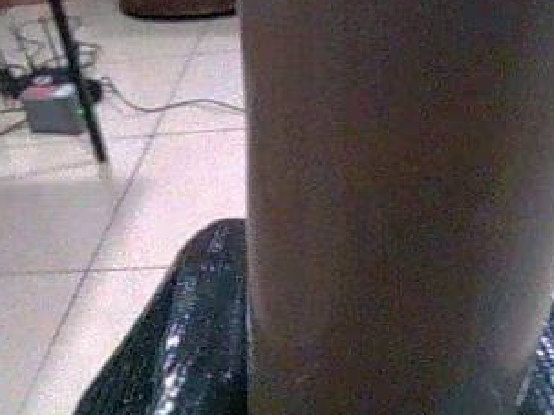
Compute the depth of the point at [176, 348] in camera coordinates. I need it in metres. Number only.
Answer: 0.065
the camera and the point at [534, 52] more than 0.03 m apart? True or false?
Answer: True
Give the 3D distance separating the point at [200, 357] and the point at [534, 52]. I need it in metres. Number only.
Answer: 0.037
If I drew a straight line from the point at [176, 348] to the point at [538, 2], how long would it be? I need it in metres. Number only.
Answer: 0.041
